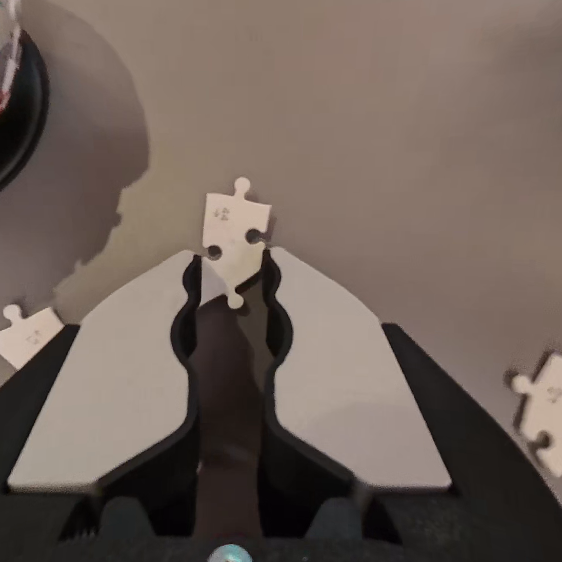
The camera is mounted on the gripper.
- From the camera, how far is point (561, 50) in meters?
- Point (561, 50) sits about 0.162 m away.
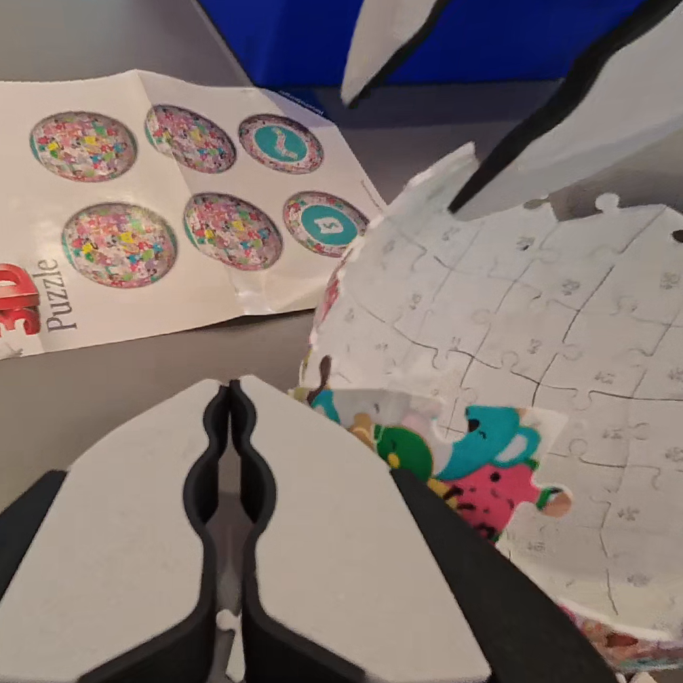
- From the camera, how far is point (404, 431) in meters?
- Point (404, 431) sits about 0.109 m away.
